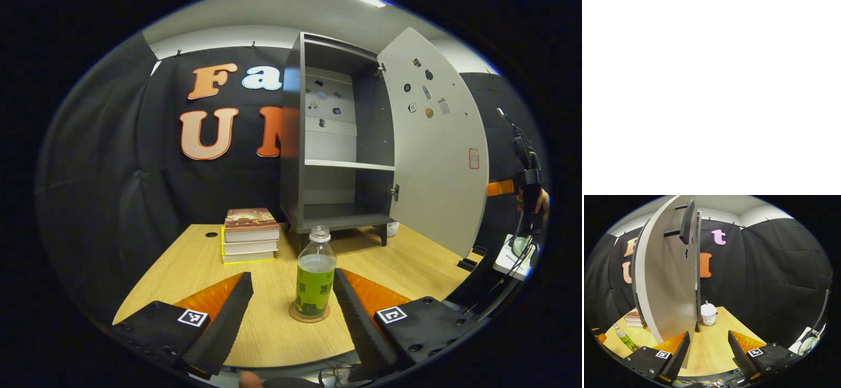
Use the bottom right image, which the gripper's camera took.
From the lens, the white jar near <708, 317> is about 555 mm away.
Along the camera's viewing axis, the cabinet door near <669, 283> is 146 mm out.
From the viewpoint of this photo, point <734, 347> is 101 mm away.
